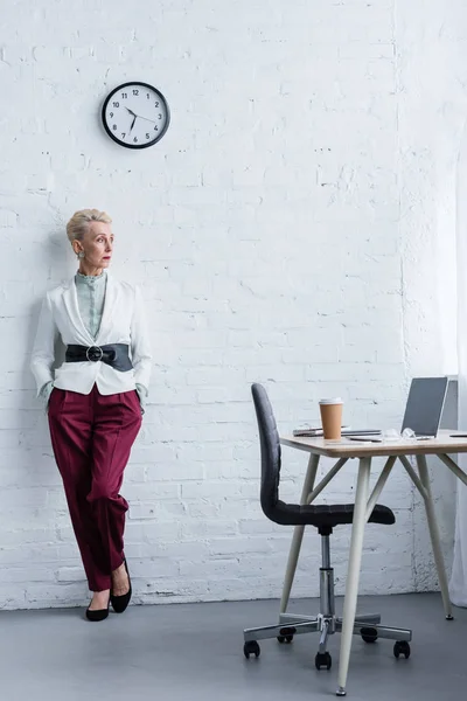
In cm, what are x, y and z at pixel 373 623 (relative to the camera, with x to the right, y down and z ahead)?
(52, 101, 345)

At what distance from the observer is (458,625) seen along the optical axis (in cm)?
380

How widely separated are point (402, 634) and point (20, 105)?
2.90 meters

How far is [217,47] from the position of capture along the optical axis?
14.7 feet

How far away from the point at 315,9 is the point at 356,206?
971 mm

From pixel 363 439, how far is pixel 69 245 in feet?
6.13

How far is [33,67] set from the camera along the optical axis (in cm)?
441

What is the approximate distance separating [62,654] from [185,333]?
5.22 ft

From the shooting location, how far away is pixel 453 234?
180 inches

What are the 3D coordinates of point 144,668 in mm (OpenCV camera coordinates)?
(-312, 1113, 3260)

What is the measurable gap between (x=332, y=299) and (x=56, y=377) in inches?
53.4

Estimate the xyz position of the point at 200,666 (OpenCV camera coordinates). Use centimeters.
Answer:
(-12, 111, 327)

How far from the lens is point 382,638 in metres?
3.52

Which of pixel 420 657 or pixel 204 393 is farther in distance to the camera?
pixel 204 393

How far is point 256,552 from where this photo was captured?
173 inches

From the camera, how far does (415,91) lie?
4.57 m

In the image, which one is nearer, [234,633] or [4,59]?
[234,633]

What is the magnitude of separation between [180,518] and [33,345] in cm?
106

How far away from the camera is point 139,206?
4430 millimetres

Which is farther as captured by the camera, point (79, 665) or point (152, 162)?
point (152, 162)

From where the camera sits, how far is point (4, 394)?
14.2 feet
